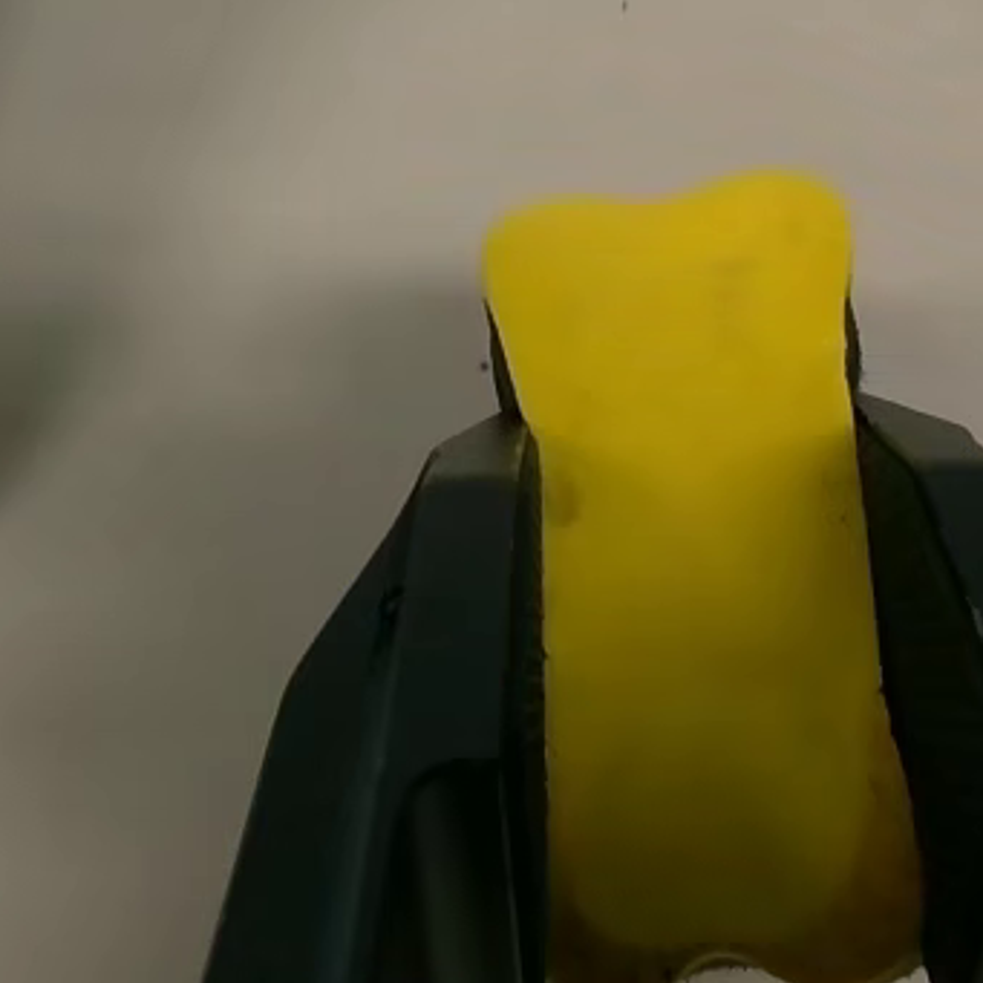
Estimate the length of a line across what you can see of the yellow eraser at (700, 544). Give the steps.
True size ~ 6.4 cm
Opposite edges: (667, 196), (740, 962)
Size in pixels = sqrt((740 - 667)**2 + (962 - 196)**2) = 769 px
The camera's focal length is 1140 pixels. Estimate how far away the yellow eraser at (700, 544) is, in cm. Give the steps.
Depth = focal length * true size / size in pixels = 1140 * 6.4 / 769 = 9.5 cm
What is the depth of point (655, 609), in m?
0.09
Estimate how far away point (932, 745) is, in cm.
7.3
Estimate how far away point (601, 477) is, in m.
0.09
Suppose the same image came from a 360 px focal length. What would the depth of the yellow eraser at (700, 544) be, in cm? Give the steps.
Depth = focal length * true size / size in pixels = 360 * 6.4 / 769 = 3.0 cm
